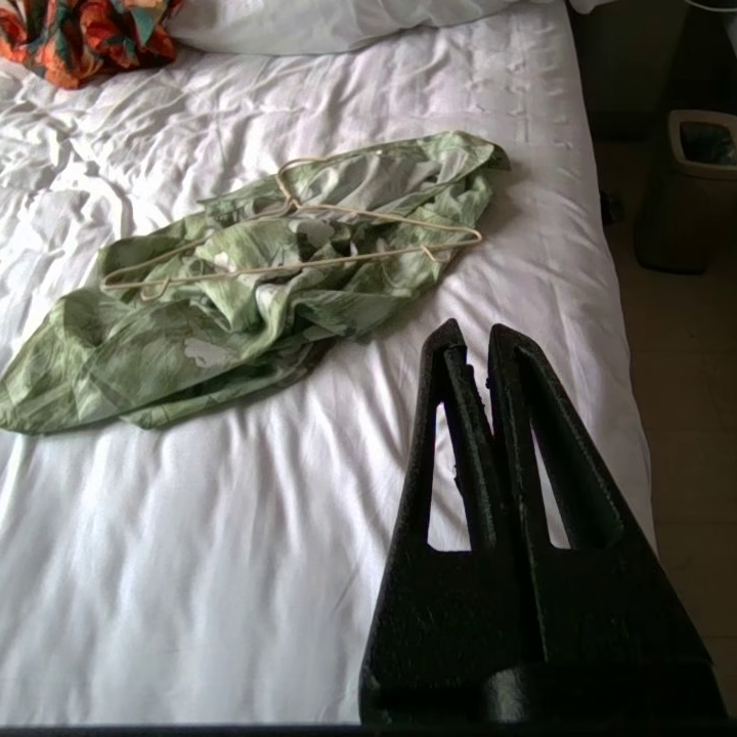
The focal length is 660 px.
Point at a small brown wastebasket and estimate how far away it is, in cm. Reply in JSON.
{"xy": [693, 190], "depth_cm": 142.8}
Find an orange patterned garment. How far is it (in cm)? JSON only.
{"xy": [79, 39], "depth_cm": 96.1}
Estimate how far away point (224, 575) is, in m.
0.524
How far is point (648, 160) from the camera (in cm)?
187.2
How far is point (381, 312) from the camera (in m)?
0.673
